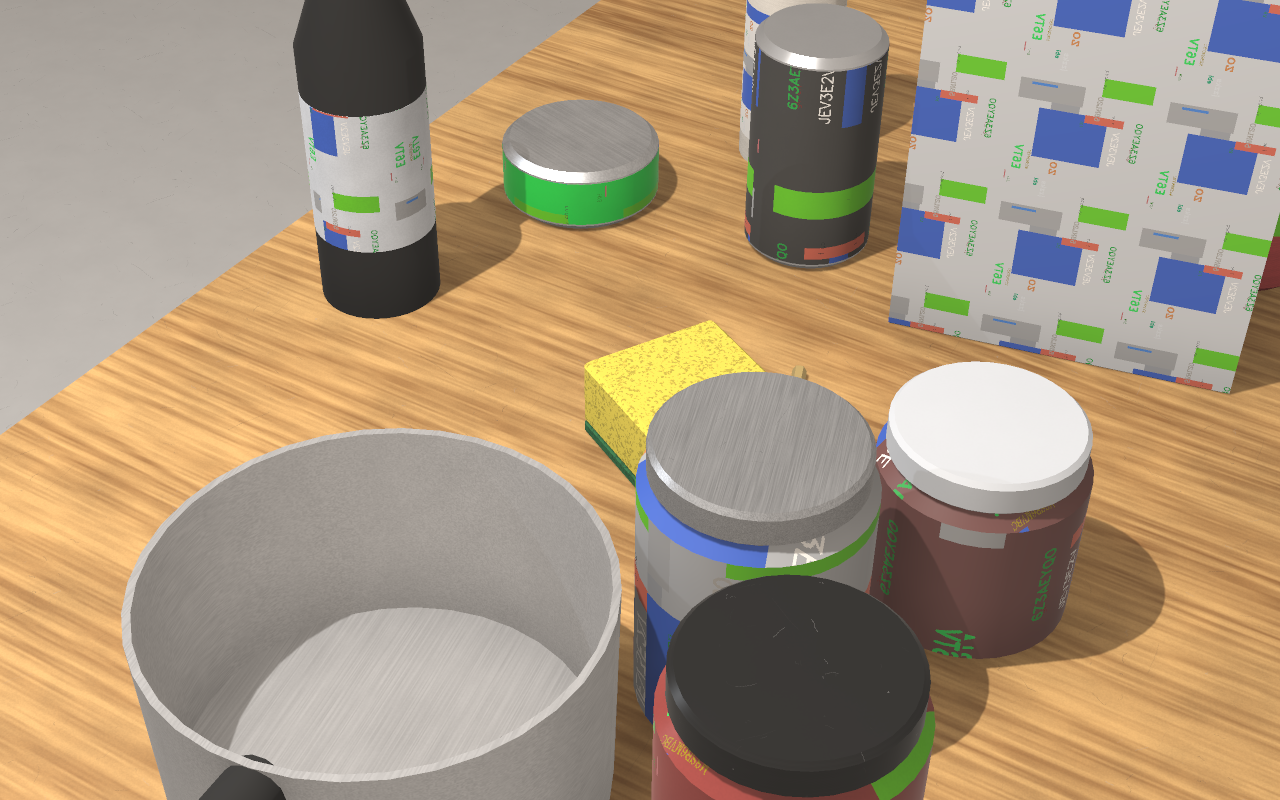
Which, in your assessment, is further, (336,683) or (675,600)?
(336,683)

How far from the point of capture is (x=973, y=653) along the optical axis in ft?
2.34

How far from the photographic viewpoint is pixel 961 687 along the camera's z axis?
71.1cm

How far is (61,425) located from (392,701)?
242 millimetres

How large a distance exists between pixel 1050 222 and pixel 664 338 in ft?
0.62

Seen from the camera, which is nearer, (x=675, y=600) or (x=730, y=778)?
(x=730, y=778)

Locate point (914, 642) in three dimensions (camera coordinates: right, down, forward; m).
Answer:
(0.080, 0.071, 0.526)

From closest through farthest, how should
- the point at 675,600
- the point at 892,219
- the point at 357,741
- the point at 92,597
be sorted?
the point at 675,600 < the point at 357,741 < the point at 92,597 < the point at 892,219

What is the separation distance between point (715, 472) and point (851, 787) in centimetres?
14.6

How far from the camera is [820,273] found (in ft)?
3.06

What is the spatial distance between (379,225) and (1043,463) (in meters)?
0.35

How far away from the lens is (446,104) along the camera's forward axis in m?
2.48

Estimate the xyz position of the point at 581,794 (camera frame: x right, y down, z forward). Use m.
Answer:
(-0.020, 0.136, 0.621)

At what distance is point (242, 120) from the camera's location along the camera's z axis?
2.44 metres

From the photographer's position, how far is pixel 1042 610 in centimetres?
70.8

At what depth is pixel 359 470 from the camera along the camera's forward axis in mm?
690

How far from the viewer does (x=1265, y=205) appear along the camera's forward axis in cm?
79.3
